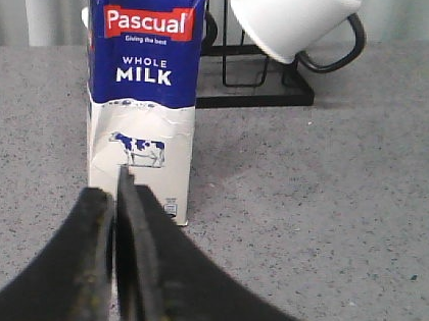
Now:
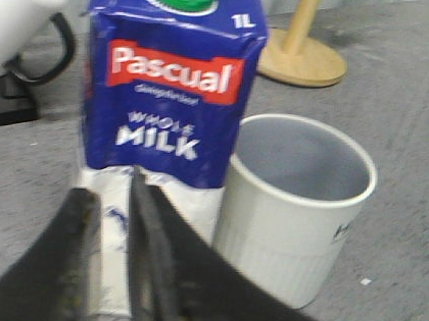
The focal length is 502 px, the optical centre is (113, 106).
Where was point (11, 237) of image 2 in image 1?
[299, 184]
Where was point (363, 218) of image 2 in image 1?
out of view
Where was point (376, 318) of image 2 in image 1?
out of view
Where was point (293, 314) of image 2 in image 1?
on the gripper
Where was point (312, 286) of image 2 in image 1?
out of view
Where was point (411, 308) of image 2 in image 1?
out of view
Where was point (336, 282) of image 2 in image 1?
out of view
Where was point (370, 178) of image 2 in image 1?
out of view
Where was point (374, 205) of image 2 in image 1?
out of view
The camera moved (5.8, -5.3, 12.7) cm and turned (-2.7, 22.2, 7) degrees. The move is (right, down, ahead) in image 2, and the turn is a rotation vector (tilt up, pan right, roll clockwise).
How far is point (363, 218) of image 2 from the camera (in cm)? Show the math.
In image 1: out of view, so can't triangulate
Depth ≈ 39.4 cm
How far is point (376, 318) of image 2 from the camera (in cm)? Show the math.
In image 1: out of view, so can't triangulate
Depth ≈ 31.8 cm
